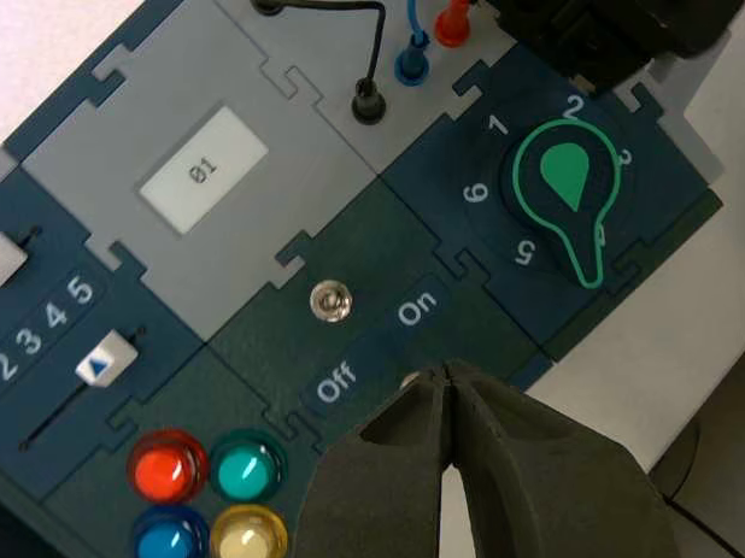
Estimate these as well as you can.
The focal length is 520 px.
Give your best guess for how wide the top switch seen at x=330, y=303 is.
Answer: To grasp the top switch seen at x=330, y=303, the gripper must open about 1.7 centimetres.
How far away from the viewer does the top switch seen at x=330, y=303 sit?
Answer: Looking through the camera, the top switch seen at x=330, y=303 is about 21.7 centimetres away.
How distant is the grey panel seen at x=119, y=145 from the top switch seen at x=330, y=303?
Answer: Measured in 3D, the distance from the top switch seen at x=330, y=303 to the grey panel seen at x=119, y=145 is 10.4 centimetres.
